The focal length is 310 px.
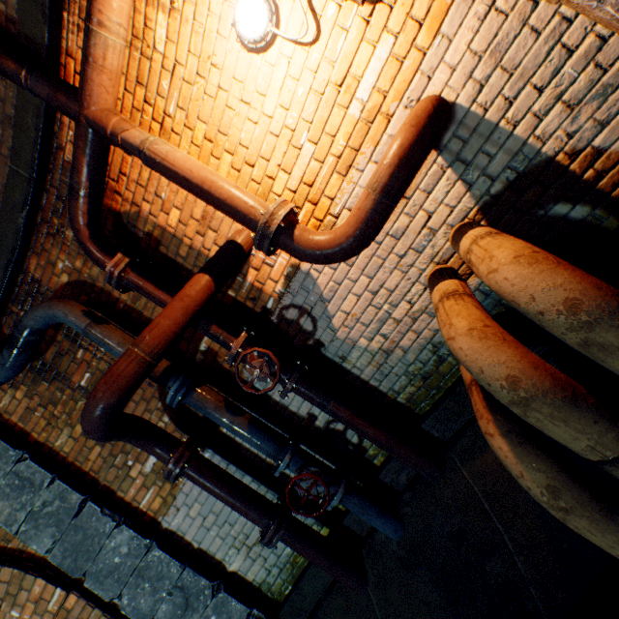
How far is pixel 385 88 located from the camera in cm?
185

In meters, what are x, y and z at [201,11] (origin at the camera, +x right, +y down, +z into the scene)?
(-0.69, -1.92, 1.99)

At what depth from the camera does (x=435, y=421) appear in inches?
98.7

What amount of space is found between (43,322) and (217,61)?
2.57 meters

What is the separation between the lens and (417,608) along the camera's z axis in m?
2.19

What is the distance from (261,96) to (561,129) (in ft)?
5.92

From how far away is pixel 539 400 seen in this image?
1.07 m

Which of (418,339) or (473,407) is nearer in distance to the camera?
(473,407)

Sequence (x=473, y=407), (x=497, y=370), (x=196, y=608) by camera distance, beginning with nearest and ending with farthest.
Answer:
(x=497, y=370), (x=473, y=407), (x=196, y=608)

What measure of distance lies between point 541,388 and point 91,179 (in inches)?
118

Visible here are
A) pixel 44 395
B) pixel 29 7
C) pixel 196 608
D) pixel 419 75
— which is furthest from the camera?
pixel 44 395

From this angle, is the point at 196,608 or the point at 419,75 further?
the point at 196,608

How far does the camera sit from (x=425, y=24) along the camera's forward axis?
1661 millimetres

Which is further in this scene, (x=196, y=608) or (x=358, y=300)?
(x=196, y=608)

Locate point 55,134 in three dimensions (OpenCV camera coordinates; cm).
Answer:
(-219, -151, 267)

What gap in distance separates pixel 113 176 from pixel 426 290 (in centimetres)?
276

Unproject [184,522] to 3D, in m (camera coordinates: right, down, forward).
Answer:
(-1.27, 2.17, 3.14)

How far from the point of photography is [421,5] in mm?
1628

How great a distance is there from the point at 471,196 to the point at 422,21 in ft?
3.21

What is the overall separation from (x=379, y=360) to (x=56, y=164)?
10.9 feet

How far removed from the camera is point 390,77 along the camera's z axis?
1822 millimetres

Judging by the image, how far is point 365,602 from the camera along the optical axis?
2555mm

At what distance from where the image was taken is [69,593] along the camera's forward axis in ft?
9.88
